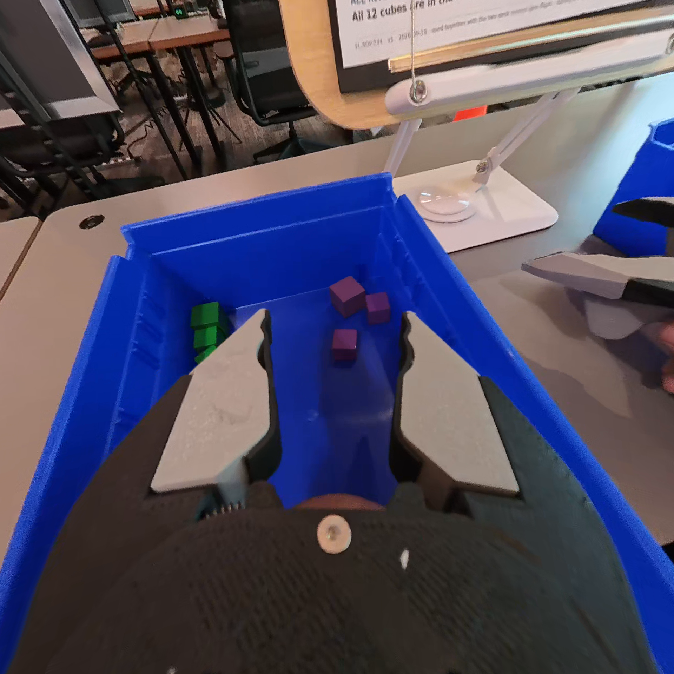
Camera-to-surface at (11, 157) range? Round it. Reply in plain English.
Answer: Depth: 134cm.
I want to know how far the surface at (142, 373) is from the camera. Round it. Reply in plain English.
Answer: Close to 18cm.
whether the surface at (428, 221) is farther from the viewer than the surface at (524, 437)
Write 1 for yes and 0 for no.
Answer: 1
What's the range from the camera to the surface at (562, 653)? Round it. Reply in plain English.
Answer: Depth: 4cm.
Guess how far the surface at (580, 72) is from the lens. Round it. Reply in plain English.
Answer: Looks like 20cm.
From where this photo was taken, how far away is the surface at (347, 299)? Round it. Reply in plain English.
Answer: Looks like 25cm.
